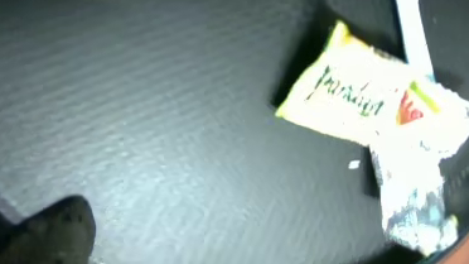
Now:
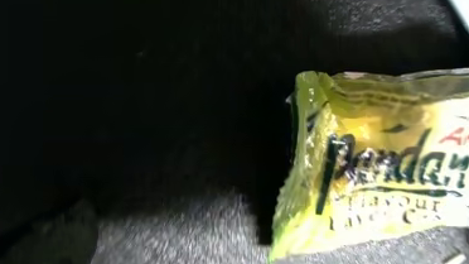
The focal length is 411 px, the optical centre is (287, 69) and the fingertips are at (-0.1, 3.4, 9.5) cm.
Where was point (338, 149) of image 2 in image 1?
[330, 70]
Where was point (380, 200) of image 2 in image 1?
[336, 106]
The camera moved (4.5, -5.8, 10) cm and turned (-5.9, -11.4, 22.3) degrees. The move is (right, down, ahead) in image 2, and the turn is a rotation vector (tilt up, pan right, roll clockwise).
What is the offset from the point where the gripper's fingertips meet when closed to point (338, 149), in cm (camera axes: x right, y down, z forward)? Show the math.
Same point in image 1: (330, 70)
Lens distortion: small
With the camera's turn undone = (330, 70) rotated by (5.9, 11.4, -22.3) degrees = (403, -6)
Disparity in y = -6 − 149 = -155 px
Pixels from centre = -6 − 69 = -75 px
Depth = (focal length × move down − pixels from centre × move ahead) / disparity = (411 × (-5.8) − (-75) × 10) / (-155) = (-2383.8 − (-750)) / (-155) = -1633.8 / (-155) = 10.5 cm
Right of the camera = (x − centre x) × depth / focal length = (338 − 287) × 10.5 / 411 = 1.3 cm
Down from the camera = (y − centre y) × depth / focal length = (149 − 69) × 10.5 / 411 = 2.0 cm
Offset = (right, down, depth) − fingertips = (1.3, 2.0, 10.5) − (-0.1, 3.4, 9.5) = (1.4, -1.4, 1.0) cm
Is that point where the fingertips would close? maybe
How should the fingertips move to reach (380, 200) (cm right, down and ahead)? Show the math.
Same point in image 1: (336, 106)
Lens distortion: small
With the camera's turn undone = (336, 106) rotated by (5.9, 11.4, -22.3) degrees = (423, 27)
Disparity in y = 27 − 200 = -173 px
Pixels from centre = 27 − 69 = -42 px
Depth = (focal length × move down − pixels from centre × move ahead) / disparity = (411 × (-5.8) − (-42) × 10) / (-173) = (-2383.8 − (-420)) / (-173) = -1963.8 / (-173) = 11.4 cm
Right of the camera = (x − centre x) × depth / focal length = (380 − 287) × 11.4 / 411 = 2.6 cm
Down from the camera = (y − centre y) × depth / focal length = (200 − 69) × 11.4 / 411 = 3.6 cm
Offset = (right, down, depth) − fingertips = (2.6, 3.6, 11.4) − (-0.1, 3.4, 9.5) = (2.7, 0.2, 1.9) cm
Is that point where the fingertips would close? no
